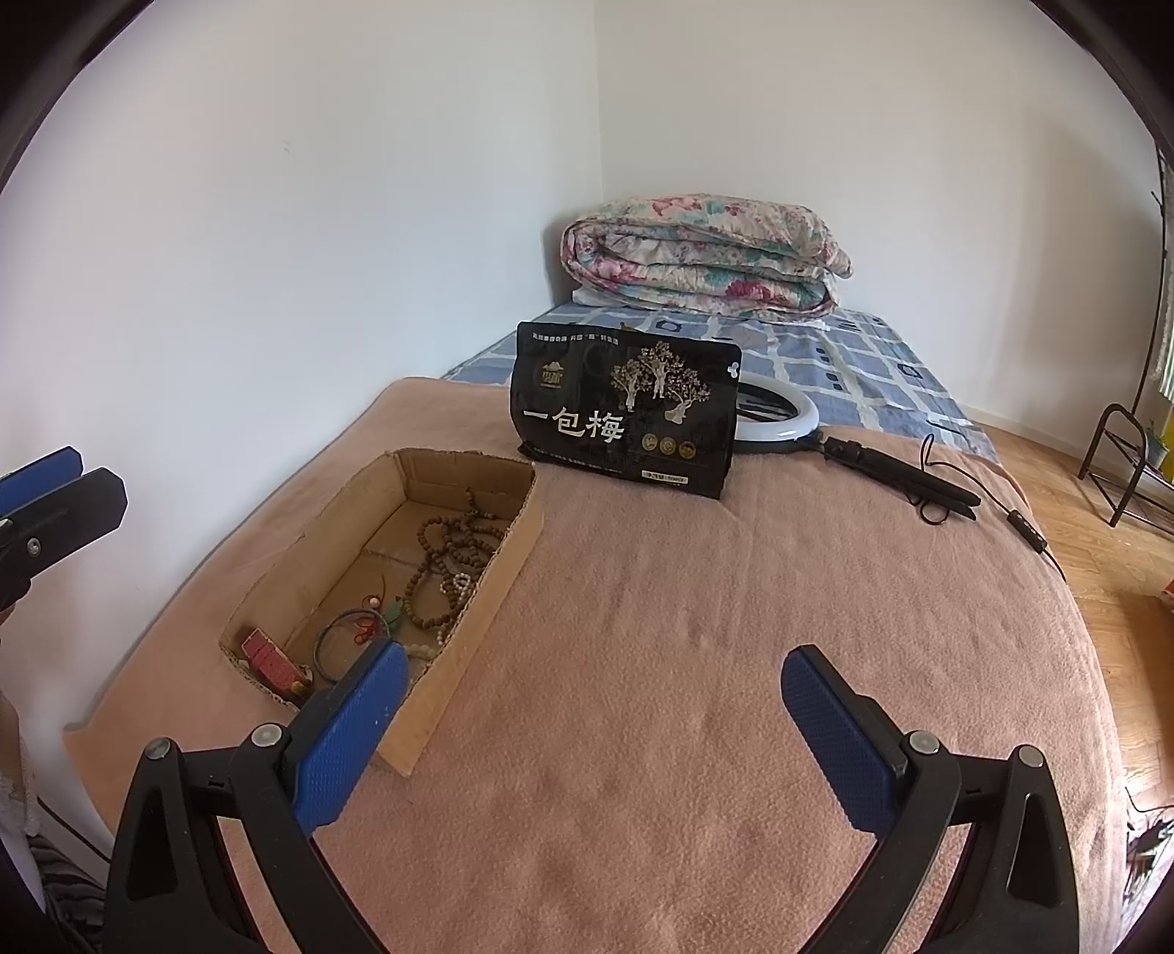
Q1. Determine whether the black snack bag is narrower than 80 millimeters.
A1. No.

Q2. Seen from the camera, which is farther off, the shallow cardboard box or the black snack bag? Use a full sentence.
A2. Of the shallow cardboard box and the black snack bag, the one farther from the camera is the black snack bag.

Q3. The red strap is how far from the camera? No need to be exact. Use a full sentence.
A3. Along the camera's viewing axis, the red strap is 232 millimeters out.

